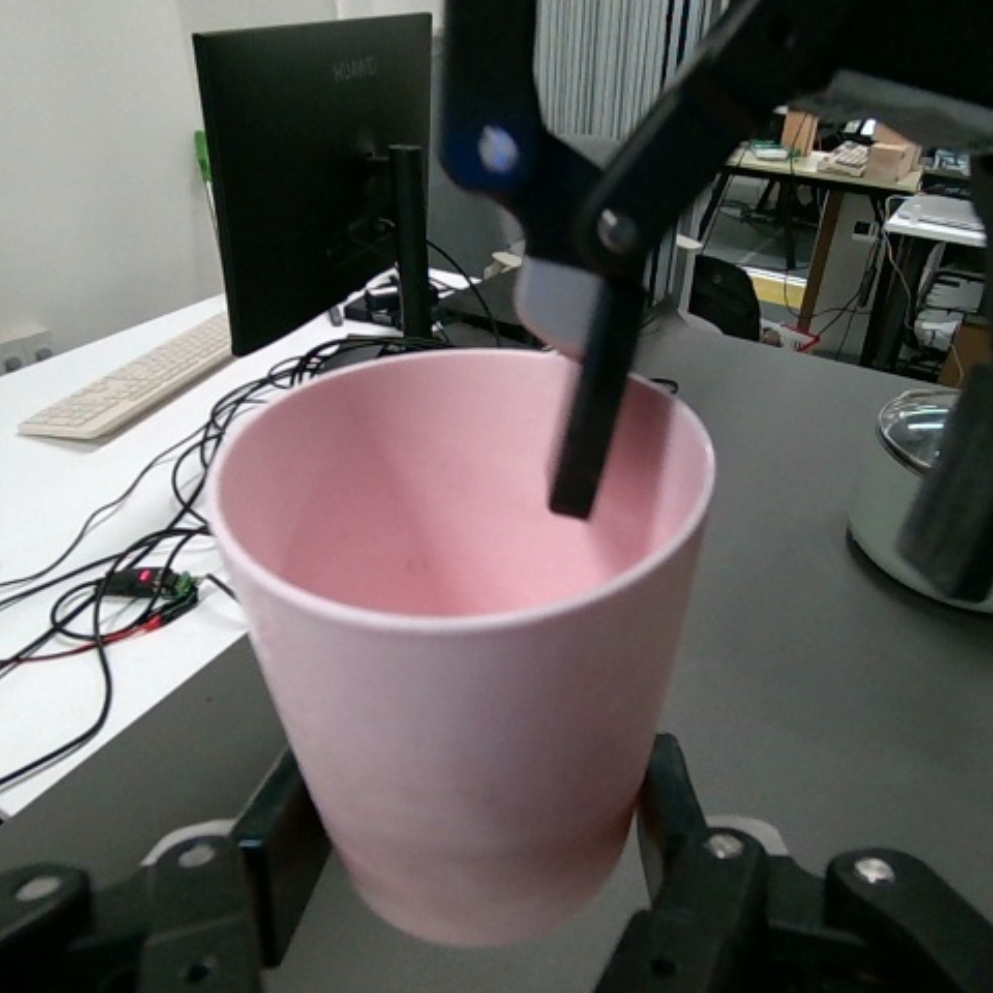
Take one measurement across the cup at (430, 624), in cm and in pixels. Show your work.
True span ≈ 9.3 cm
Edge pixels: (365, 901), (495, 350)
Apparent span = √((495 - 365)² + (901 - 350)²) = 566 px
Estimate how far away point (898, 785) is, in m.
0.618
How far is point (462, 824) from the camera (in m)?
0.102
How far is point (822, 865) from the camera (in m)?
0.561
